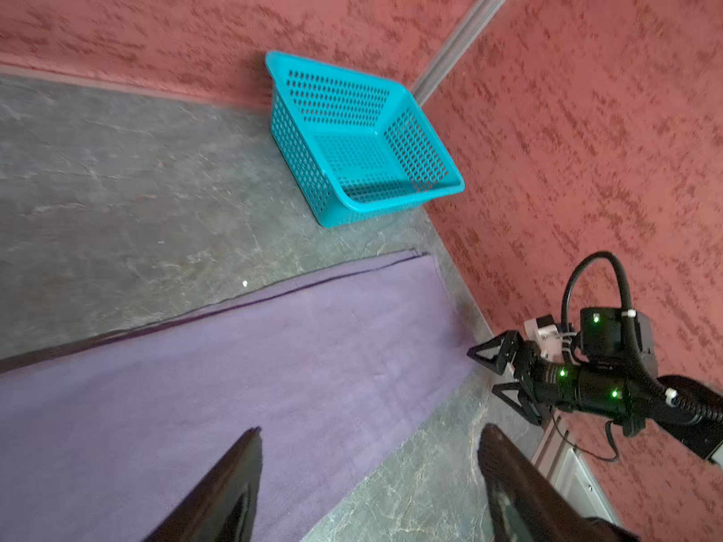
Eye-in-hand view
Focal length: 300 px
Input: Where along the depth axis is point (367, 230), counting from the camera, in mm? Number only.
Output: 555
Input: Find the depth of point (584, 478). Give it in mm. Number only.
Output: 589
Input: Say the depth of point (540, 461). Give it in mm. Number only.
Output: 543
